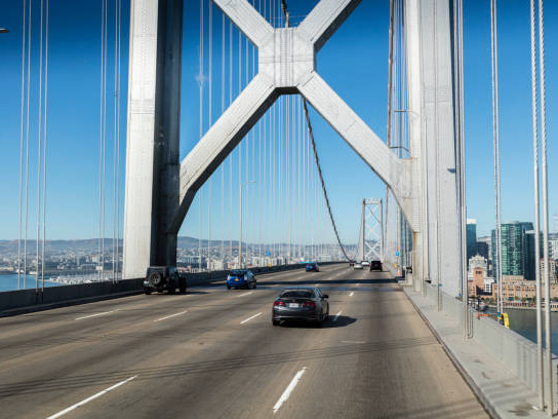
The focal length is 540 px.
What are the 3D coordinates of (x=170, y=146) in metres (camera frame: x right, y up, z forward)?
(-8.17, 4.76, 40.48)

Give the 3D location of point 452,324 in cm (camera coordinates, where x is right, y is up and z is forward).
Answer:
(547, -360, 1710)

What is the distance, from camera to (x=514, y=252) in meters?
17.4

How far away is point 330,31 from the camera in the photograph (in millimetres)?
39128

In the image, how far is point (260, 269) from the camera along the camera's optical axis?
225ft

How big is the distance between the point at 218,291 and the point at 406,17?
75.3 ft

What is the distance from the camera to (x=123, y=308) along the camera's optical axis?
77.7 ft

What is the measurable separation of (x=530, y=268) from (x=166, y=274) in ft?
72.5

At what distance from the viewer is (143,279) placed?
35054 millimetres

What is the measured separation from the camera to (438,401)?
8.46 meters

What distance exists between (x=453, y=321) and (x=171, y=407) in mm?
12102

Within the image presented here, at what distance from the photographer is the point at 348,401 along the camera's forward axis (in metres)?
8.38

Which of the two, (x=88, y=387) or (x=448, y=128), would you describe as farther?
(x=448, y=128)

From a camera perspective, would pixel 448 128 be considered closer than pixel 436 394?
No

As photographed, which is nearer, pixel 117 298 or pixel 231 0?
pixel 117 298

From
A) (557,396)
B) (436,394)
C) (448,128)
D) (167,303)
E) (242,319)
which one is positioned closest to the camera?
(557,396)

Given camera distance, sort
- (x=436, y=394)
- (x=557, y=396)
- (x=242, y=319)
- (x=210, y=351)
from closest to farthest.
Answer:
(x=557, y=396) < (x=436, y=394) < (x=210, y=351) < (x=242, y=319)

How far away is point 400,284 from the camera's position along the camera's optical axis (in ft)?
141

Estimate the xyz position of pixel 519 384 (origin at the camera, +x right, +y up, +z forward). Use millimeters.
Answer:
(3901, -2838, 8834)

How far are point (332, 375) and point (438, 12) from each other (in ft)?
96.3

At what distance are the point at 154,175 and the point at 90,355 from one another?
2774 cm

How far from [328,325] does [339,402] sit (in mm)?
9975

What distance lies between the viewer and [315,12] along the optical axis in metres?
38.1
